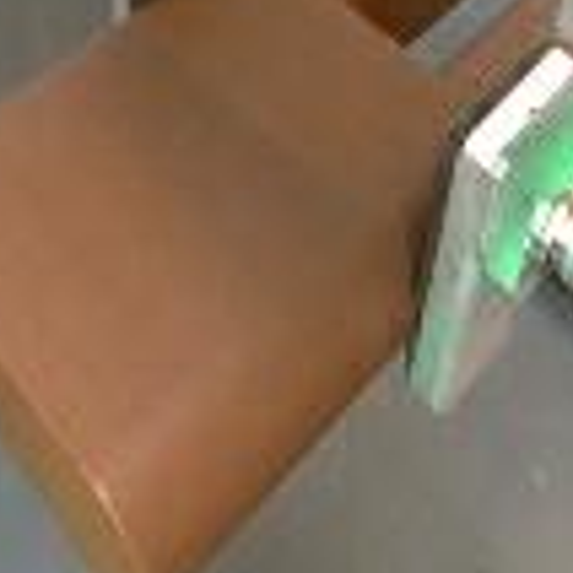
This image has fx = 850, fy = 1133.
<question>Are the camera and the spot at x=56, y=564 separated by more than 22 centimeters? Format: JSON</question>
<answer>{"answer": true}</answer>
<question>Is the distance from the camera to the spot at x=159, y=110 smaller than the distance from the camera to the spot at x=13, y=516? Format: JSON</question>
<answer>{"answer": true}</answer>
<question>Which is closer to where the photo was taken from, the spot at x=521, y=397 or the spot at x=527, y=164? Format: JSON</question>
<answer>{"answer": "spot at x=527, y=164"}</answer>
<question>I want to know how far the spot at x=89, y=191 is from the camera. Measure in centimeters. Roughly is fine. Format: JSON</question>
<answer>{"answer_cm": 13}</answer>
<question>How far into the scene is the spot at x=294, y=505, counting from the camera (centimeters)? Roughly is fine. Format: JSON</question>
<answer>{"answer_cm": 31}</answer>
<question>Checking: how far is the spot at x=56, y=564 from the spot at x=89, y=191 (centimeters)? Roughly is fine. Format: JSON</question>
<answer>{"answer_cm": 19}</answer>
